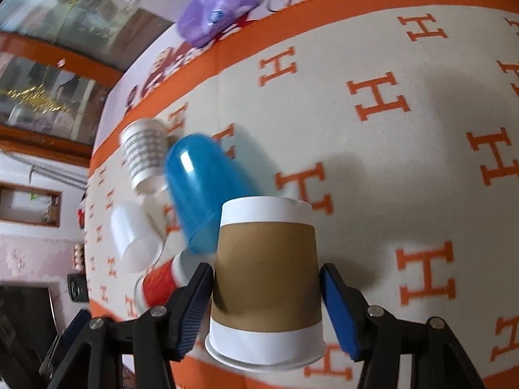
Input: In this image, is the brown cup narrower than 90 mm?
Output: Yes
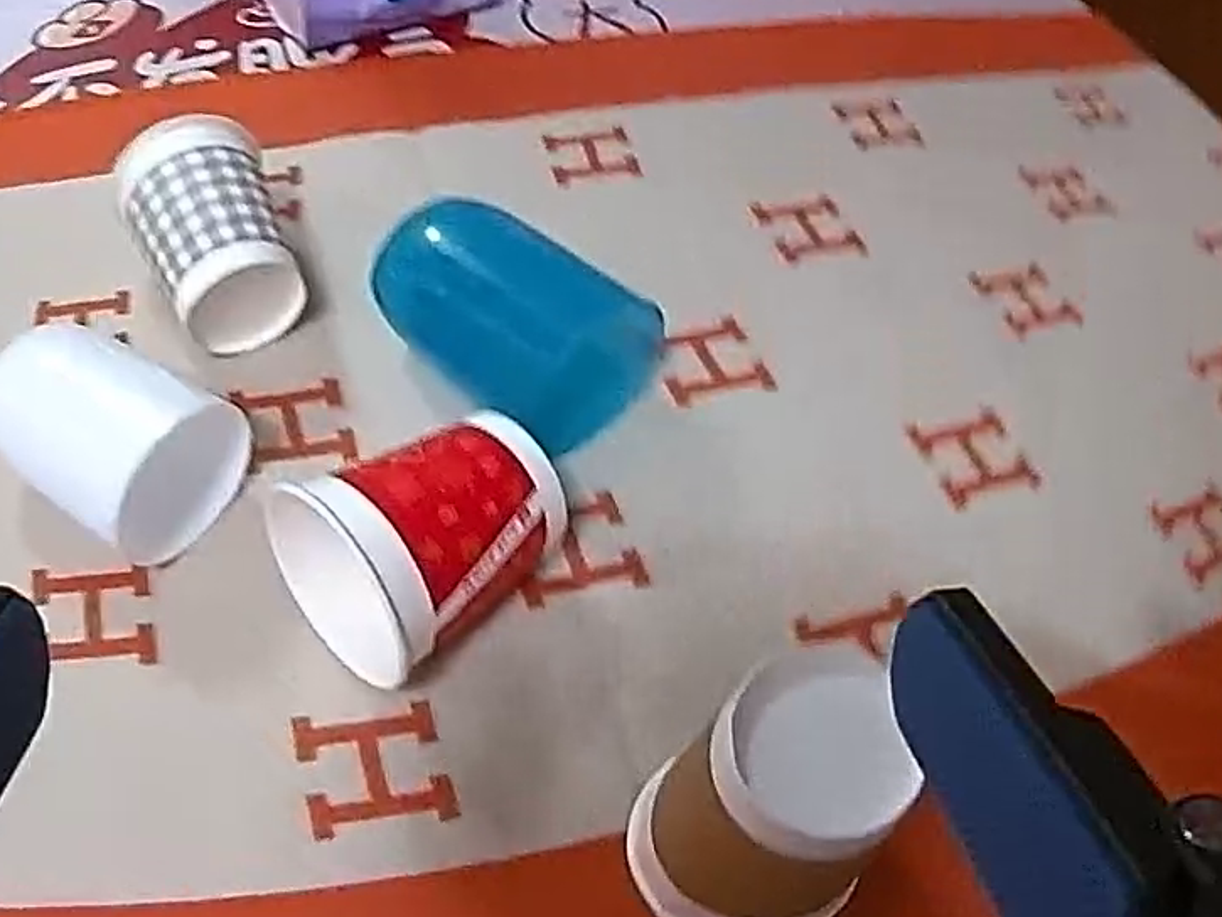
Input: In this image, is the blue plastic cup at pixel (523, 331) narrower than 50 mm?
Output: No
